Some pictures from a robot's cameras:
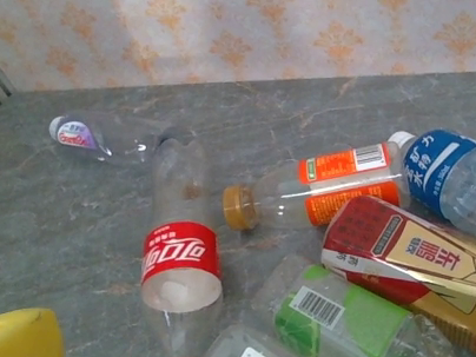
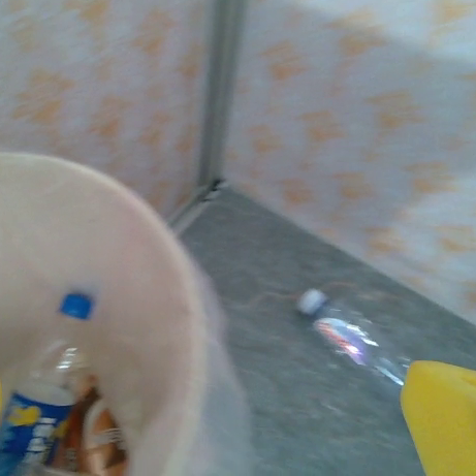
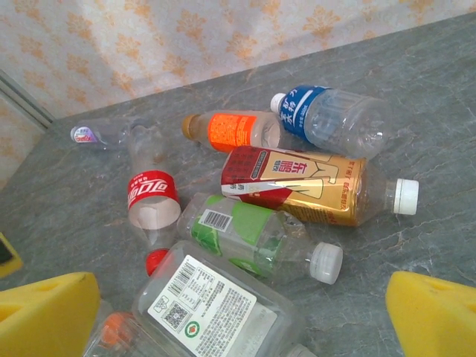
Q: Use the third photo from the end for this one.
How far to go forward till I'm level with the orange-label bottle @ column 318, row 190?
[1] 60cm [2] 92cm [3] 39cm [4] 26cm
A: [4] 26cm
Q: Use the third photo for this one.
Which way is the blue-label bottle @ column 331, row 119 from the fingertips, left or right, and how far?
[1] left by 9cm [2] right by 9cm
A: [2] right by 9cm
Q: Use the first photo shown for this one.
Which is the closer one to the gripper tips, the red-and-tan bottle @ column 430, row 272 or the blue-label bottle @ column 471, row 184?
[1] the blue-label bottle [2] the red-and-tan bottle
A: [2] the red-and-tan bottle
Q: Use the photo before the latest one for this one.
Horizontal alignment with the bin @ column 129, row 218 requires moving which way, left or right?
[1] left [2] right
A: [1] left
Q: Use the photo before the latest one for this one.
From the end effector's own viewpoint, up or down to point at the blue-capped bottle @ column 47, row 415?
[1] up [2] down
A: [2] down
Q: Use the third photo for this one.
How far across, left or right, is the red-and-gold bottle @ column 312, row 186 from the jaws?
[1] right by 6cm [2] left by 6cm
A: [1] right by 6cm
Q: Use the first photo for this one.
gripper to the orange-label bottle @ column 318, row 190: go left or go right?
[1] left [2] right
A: [2] right
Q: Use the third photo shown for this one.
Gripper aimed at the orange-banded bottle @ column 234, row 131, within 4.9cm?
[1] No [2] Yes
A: [2] Yes
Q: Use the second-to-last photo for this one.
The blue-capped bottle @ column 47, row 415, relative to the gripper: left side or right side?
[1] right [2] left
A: [2] left
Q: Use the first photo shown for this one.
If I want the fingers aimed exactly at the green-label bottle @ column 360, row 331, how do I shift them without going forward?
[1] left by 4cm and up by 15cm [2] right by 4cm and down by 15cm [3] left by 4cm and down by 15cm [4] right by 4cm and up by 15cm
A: [2] right by 4cm and down by 15cm
